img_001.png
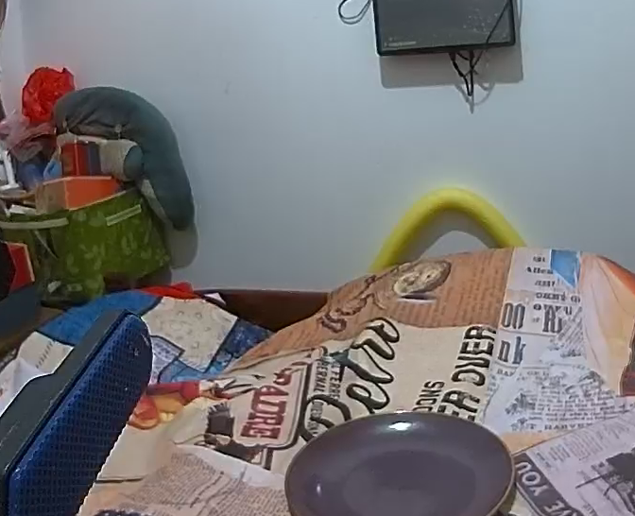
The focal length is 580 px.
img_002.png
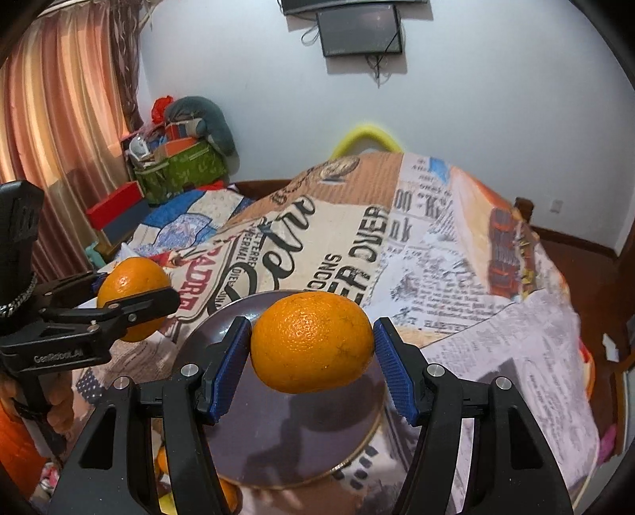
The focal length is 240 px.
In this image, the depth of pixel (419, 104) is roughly 95 cm.
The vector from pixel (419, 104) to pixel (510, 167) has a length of 62 cm.
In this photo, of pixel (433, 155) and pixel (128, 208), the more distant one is pixel (433, 155).
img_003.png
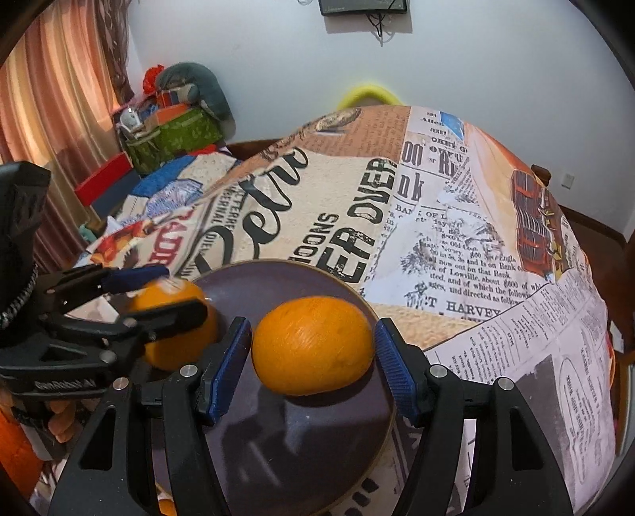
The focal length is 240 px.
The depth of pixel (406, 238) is 23 cm.
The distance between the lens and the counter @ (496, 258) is 19 cm.
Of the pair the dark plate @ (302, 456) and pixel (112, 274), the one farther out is pixel (112, 274).
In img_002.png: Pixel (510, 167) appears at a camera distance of 93 cm.
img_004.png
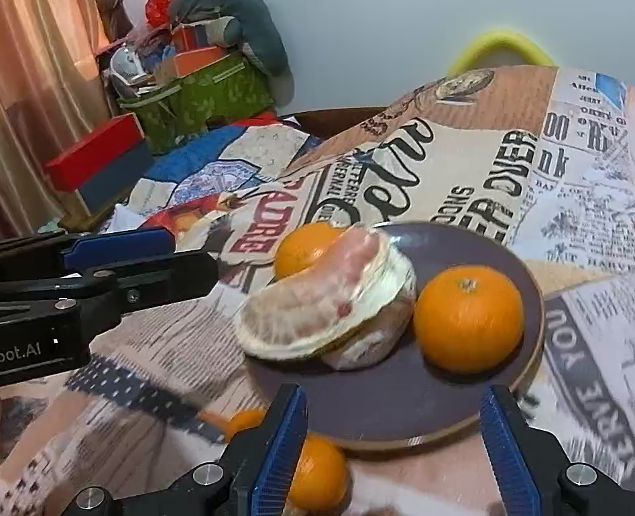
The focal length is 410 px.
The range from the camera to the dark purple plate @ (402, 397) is 22 cm.
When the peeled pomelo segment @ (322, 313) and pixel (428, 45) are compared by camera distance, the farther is pixel (428, 45).
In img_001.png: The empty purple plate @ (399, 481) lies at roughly 49 cm from the camera.
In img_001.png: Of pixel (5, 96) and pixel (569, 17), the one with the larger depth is pixel (5, 96).
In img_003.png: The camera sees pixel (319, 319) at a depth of 10 cm.
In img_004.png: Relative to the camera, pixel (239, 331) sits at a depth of 26 cm.
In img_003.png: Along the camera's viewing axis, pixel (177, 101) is 111 cm out.
